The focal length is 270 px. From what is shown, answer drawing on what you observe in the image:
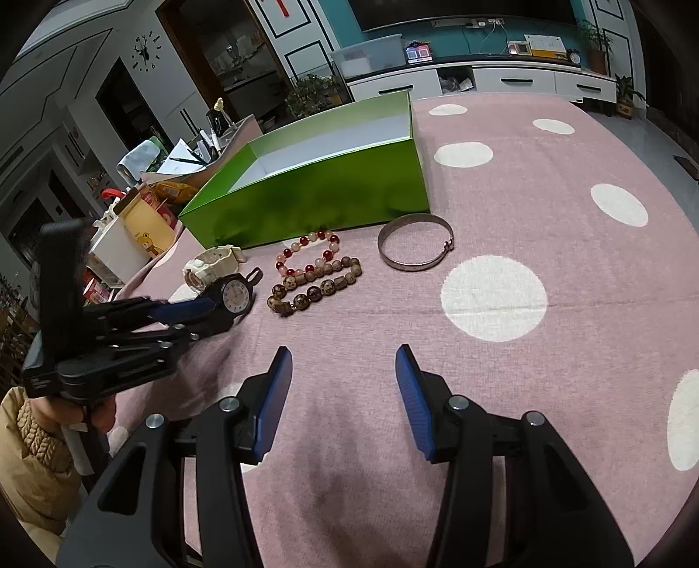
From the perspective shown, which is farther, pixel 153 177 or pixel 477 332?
pixel 153 177

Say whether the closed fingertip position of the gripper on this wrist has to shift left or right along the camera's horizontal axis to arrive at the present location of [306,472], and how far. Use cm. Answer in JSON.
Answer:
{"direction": "left", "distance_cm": 2.4}

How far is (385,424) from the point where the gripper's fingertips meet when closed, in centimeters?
4.5

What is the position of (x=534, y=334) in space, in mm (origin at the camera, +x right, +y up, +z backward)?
(111, -29, -127)

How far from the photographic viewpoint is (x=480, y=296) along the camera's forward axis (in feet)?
0.518

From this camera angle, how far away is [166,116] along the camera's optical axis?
2.057 meters

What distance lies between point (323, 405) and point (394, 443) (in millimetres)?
49

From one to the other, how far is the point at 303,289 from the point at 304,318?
0.030m

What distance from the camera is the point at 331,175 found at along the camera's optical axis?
20.5 centimetres

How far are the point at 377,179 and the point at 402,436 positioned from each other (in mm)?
180

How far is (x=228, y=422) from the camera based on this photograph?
0.220ft

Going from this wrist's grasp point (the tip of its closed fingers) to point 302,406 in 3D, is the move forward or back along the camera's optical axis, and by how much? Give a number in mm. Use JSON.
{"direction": "forward", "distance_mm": 24}

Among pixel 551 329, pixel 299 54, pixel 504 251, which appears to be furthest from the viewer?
pixel 299 54

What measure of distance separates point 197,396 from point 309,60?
2268 millimetres

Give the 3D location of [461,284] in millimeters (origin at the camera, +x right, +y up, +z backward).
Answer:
(78, 0, -169)

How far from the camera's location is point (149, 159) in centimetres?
53.1

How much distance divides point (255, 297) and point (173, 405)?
13.1cm

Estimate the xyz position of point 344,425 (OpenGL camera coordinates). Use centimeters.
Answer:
(-0.1, -8.1, -13.8)

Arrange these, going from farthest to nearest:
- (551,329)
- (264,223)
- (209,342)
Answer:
(264,223)
(209,342)
(551,329)

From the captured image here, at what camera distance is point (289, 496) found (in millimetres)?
117

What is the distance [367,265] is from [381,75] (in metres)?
1.746

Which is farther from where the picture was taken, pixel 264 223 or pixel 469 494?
pixel 264 223

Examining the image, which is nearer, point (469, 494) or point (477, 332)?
point (469, 494)

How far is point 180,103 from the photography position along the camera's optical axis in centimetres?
192.9

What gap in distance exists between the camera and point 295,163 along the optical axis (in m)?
0.410

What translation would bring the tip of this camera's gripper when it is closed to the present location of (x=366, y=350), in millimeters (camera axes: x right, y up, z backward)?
(12, -5, -36)

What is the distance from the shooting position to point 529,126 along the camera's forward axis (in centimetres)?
27.3
